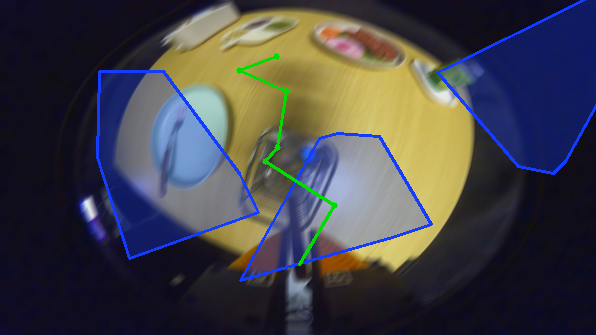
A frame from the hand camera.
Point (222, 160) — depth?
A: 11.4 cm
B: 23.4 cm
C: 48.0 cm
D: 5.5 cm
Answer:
B
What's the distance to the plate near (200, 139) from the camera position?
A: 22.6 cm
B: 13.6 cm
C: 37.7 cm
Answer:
A
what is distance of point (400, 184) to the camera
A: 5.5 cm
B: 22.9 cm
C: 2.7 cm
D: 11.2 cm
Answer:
B
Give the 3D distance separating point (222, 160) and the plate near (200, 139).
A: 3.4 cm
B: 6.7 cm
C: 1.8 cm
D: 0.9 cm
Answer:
B
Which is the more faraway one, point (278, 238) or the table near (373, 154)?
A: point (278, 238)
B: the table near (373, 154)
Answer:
B
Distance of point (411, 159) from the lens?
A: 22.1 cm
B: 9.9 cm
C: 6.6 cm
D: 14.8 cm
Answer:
A
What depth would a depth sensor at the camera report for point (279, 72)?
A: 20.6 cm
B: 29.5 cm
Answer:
A
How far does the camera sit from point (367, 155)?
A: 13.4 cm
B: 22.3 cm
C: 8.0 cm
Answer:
B
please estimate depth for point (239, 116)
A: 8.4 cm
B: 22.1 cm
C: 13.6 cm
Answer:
B
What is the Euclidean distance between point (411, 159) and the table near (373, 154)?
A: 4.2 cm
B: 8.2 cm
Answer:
B
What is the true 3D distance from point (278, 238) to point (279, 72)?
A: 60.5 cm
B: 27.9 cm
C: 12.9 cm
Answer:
B
